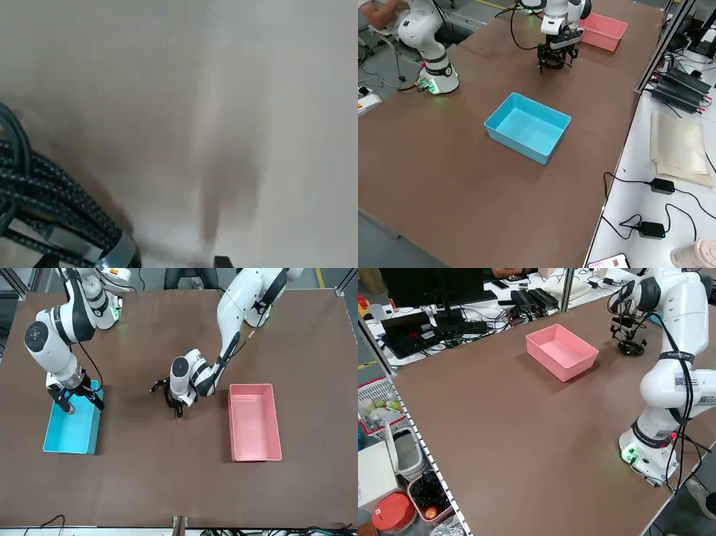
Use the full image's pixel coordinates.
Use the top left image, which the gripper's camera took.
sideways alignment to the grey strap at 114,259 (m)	left by 0.01
